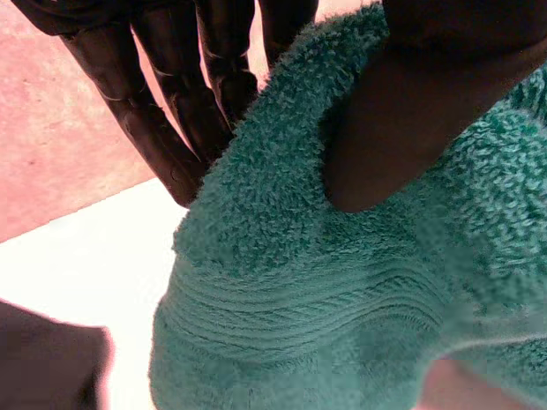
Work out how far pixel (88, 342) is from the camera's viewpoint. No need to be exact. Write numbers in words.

twenty-seven centimetres

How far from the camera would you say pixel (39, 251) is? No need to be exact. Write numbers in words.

fifty centimetres

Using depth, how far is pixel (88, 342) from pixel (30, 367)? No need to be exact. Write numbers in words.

four centimetres

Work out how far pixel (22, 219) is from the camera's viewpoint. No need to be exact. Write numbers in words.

fifty-five centimetres

